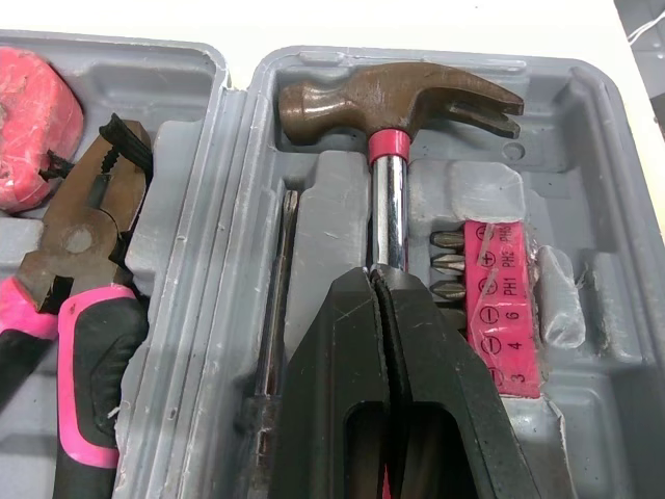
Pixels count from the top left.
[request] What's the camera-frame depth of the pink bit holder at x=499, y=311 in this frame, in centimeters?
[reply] 10cm.
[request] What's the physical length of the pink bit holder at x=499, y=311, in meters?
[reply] 0.04m.
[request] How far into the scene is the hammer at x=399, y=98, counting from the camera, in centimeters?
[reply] 13cm.
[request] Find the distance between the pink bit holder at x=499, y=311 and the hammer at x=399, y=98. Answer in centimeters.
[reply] 7cm.
